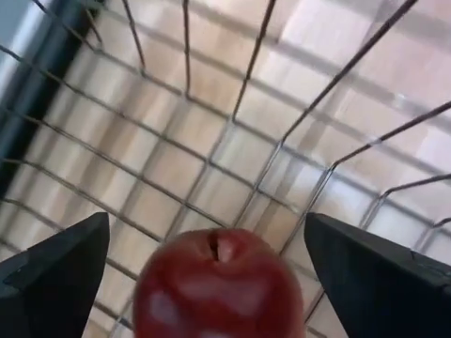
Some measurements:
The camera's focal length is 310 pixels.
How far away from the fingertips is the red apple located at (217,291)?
approximately 2.2 cm

